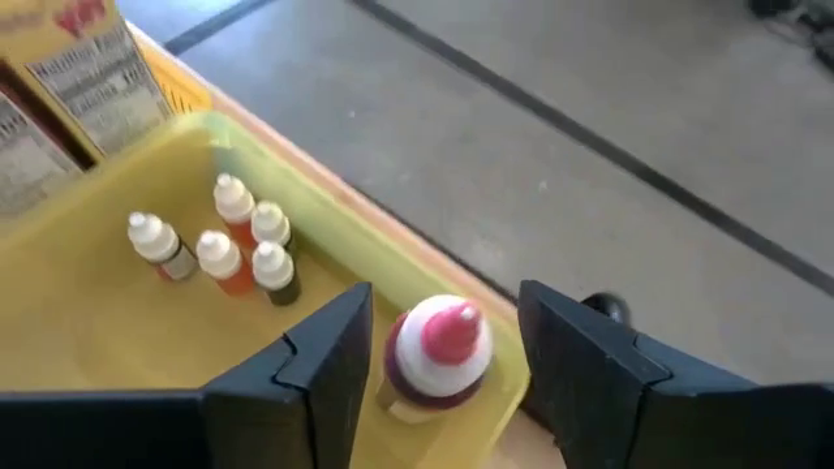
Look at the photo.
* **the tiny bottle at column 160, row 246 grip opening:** 1.7 cm
